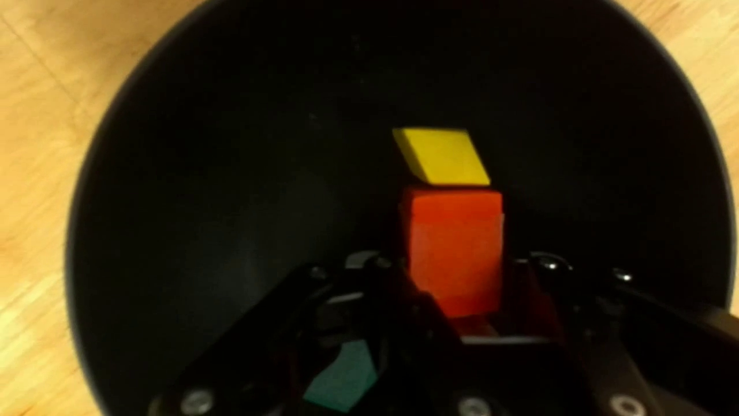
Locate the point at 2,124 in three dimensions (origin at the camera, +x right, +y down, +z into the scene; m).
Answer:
(-0.137, -0.032, 0.157)

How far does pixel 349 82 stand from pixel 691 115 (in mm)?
101

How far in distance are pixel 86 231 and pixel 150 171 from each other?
0.023 metres

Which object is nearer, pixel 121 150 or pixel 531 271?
pixel 121 150

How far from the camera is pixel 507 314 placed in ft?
0.470

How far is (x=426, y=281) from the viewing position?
139mm

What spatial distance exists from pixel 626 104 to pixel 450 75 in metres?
0.053

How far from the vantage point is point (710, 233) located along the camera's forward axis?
0.383 ft

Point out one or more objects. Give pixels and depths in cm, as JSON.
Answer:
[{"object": "slant-sided yellow block", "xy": [452, 156], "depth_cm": 14.8}, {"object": "box-shaped red block", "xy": [456, 253], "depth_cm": 14.1}]

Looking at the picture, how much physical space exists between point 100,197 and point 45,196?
0.086 meters

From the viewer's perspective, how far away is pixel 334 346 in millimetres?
120

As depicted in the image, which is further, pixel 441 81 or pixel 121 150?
pixel 441 81

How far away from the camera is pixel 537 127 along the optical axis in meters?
0.142

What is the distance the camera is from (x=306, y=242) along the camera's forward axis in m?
0.168

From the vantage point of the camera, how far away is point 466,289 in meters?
0.142

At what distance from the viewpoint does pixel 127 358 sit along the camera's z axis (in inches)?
4.67

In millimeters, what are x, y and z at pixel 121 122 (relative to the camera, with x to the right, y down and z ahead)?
(-57, -20, 97)
